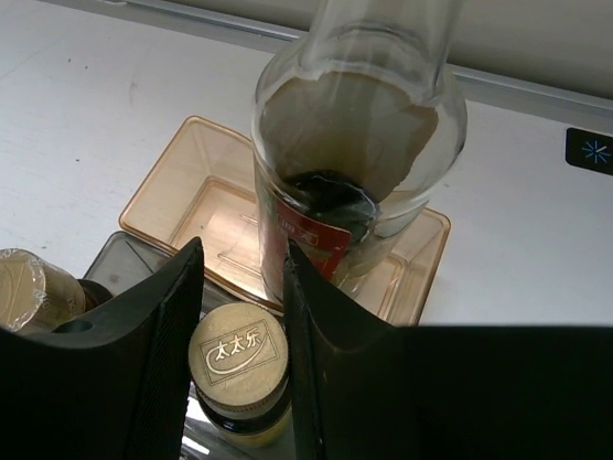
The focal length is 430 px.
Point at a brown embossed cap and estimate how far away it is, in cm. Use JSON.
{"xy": [237, 350], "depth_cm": 10.9}
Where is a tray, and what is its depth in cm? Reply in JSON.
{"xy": [196, 192], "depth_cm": 30.5}
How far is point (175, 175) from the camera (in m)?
0.27
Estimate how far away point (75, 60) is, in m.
0.37
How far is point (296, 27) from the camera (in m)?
0.40
